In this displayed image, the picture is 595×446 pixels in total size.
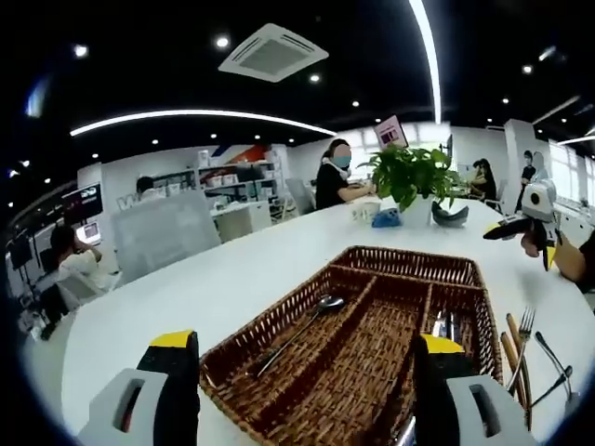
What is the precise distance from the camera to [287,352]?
8.03 inches

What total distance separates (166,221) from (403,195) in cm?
89.2

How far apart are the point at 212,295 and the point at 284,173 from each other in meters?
5.540

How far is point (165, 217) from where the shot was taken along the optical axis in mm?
639

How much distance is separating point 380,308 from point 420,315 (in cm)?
6.4

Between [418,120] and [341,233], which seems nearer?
[341,233]

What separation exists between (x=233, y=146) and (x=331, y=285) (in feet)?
16.981

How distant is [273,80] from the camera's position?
189.9 centimetres

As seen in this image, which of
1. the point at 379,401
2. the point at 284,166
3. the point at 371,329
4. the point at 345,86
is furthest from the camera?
the point at 284,166

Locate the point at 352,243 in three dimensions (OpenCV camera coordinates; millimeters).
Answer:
(129, 8, 564)

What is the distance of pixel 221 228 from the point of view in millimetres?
2996

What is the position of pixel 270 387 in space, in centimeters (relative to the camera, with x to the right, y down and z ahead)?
(-3.9, 14.8, 15.5)

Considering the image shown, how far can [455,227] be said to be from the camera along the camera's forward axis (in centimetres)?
58.8

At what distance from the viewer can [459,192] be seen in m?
2.288

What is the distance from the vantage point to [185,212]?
706 millimetres

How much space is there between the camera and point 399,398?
0.120 meters

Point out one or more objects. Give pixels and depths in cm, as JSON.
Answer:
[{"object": "tray", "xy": [279, 321], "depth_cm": 23.3}, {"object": "potted plant", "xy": [414, 177], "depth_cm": 54.1}]

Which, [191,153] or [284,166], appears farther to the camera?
[284,166]
